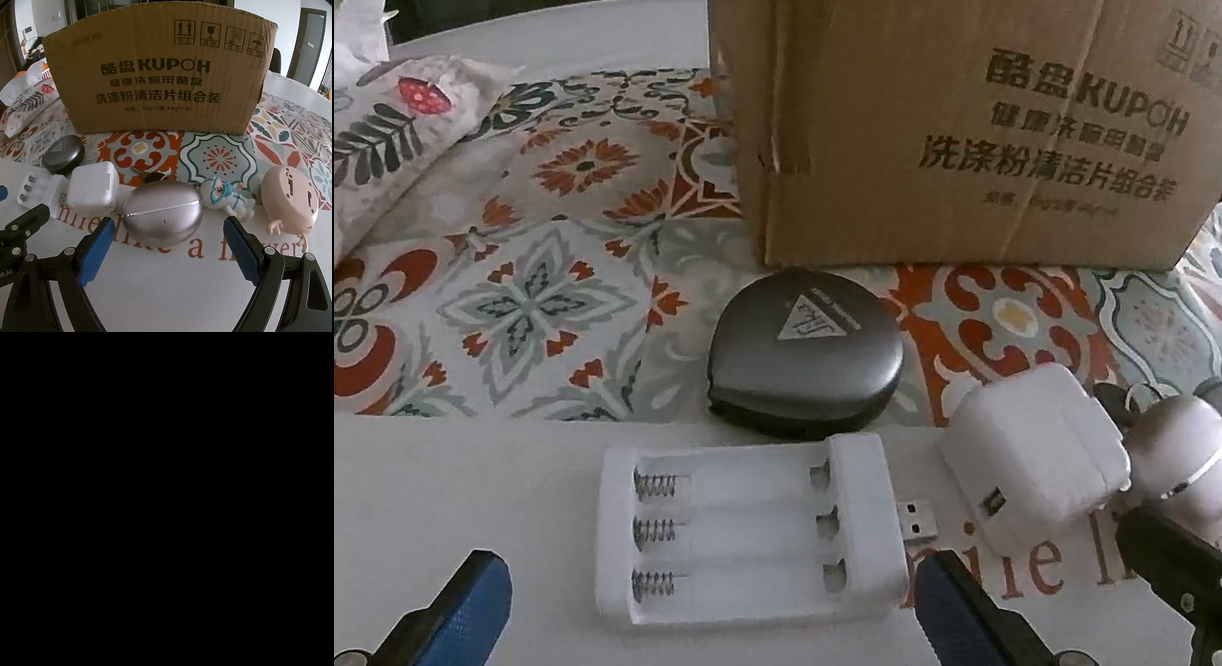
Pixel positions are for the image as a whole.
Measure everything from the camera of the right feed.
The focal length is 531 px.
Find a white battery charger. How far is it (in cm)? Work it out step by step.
Position in the image: (745, 536)
Opposite edges: (596, 545), (899, 525)
Size in pixels = √((899 − 596)² + (545 − 525)²) = 304 px
Physical size ≈ 7.4 cm
Distance = focal length × physical size / size in pixels = 531 × 7.4 / 304 = 12.9 cm
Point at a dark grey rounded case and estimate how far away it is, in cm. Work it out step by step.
Position in the image: (805, 359)
Opposite edges: (712, 337), (902, 373)
Size in pixels = √((902 − 712)² + (373 − 337)²) = 193 px
Physical size ≈ 5.4 cm
Distance = focal length × physical size / size in pixels = 531 × 5.4 / 193 = 14.9 cm
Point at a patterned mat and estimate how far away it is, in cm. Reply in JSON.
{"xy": [547, 273], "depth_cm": 19.8}
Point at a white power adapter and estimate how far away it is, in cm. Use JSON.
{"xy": [1033, 458], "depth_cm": 11.5}
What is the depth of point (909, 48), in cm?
11.4
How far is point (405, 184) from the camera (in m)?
0.23
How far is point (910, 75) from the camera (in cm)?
12.1
